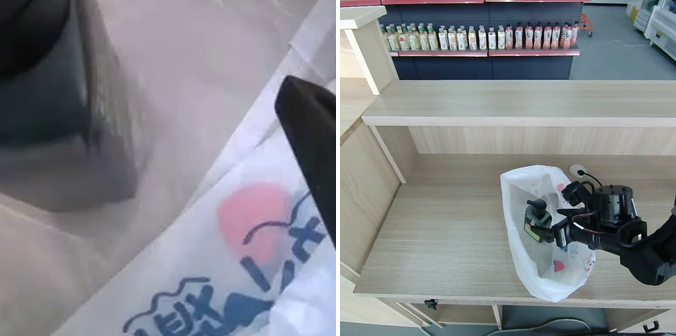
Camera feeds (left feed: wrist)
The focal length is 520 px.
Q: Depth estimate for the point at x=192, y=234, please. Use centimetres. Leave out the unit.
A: 18.5
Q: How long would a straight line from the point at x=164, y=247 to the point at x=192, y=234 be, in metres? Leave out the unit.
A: 0.010
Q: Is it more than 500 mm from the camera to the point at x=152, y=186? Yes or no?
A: No
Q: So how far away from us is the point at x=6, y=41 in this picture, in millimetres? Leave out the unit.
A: 79
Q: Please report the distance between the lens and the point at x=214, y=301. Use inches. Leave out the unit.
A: 7.1
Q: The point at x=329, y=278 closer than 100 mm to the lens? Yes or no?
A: No
